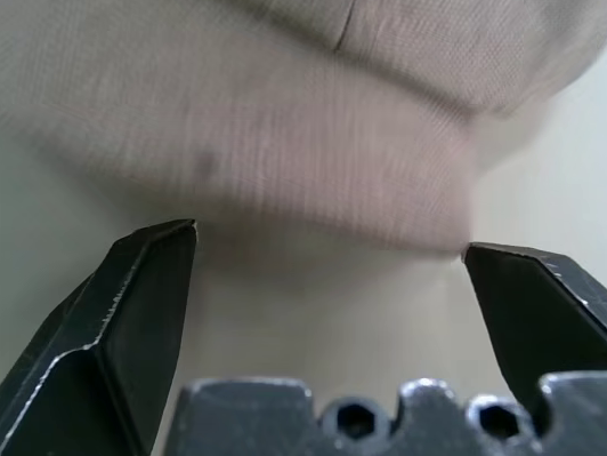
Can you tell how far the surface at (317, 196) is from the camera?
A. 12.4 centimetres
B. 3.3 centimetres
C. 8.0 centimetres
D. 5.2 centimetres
C.
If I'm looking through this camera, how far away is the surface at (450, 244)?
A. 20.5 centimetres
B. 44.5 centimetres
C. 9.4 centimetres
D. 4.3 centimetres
C.
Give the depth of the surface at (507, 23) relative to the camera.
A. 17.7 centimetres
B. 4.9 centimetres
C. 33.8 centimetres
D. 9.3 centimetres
D.
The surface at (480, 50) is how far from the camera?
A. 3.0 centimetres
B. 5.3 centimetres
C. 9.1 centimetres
C.
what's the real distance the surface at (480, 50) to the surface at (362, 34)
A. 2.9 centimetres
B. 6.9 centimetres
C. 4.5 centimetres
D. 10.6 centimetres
A.
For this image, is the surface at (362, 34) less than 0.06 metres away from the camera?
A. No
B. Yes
A.
